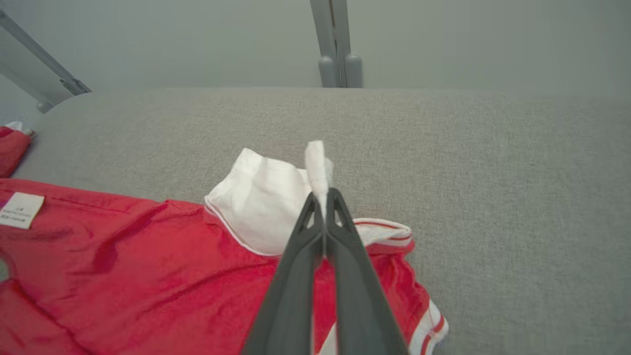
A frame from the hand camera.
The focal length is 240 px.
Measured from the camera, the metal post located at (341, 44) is 55.0 centimetres away.
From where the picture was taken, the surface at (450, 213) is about 20.2 centimetres away.
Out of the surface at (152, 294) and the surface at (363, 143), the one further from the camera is the surface at (363, 143).
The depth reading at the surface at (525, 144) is 23.2 centimetres.
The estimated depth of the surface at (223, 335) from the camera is 17.3 centimetres.
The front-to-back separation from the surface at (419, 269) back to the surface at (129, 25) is 43.0 centimetres.
